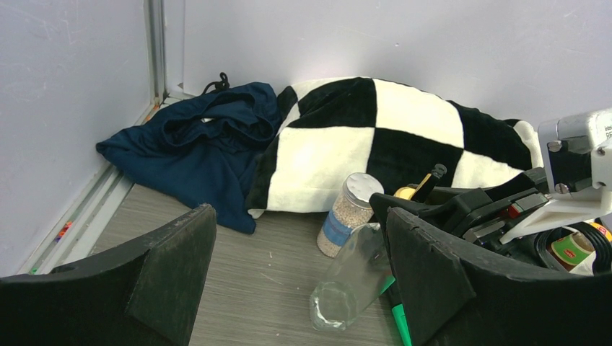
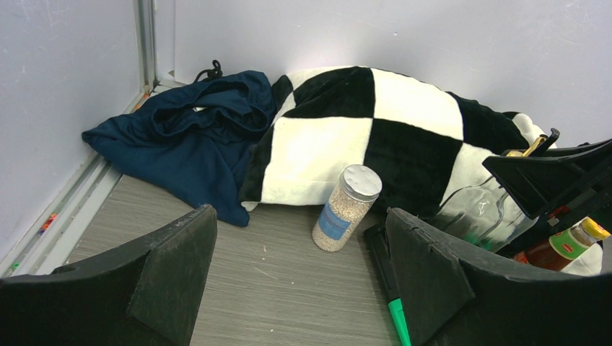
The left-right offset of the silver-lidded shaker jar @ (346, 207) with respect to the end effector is 0.059 metres to the right.
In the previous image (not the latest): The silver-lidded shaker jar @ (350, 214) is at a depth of 0.442 metres.
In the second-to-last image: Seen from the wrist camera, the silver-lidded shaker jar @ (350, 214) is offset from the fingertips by 0.066 metres to the right.
